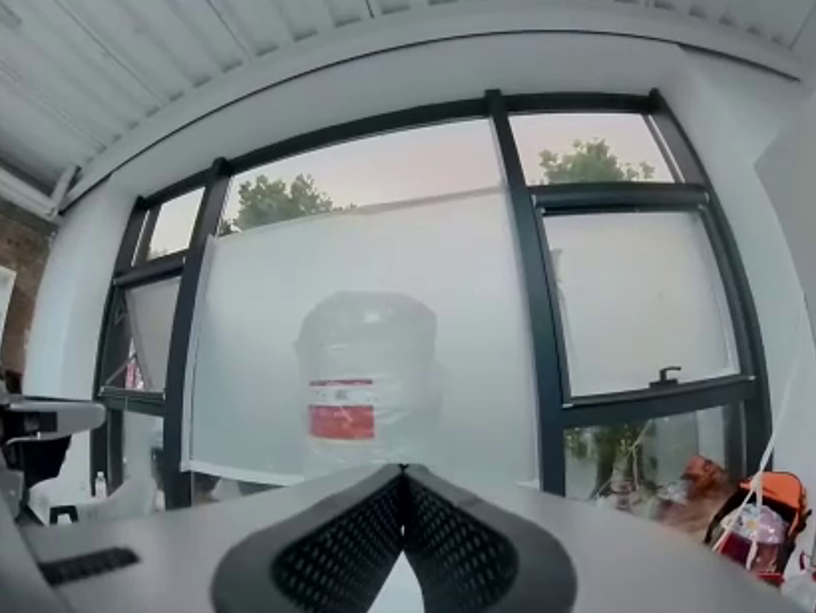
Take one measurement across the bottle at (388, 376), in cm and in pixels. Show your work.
Actual size ≈ 25.4 cm
Endpoints: (304, 380), (439, 375)
Size in the image = √((439 − 304)² + (380 − 375)²) = 135 px
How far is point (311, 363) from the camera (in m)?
0.550
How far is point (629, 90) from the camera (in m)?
1.170
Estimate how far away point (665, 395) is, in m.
0.875
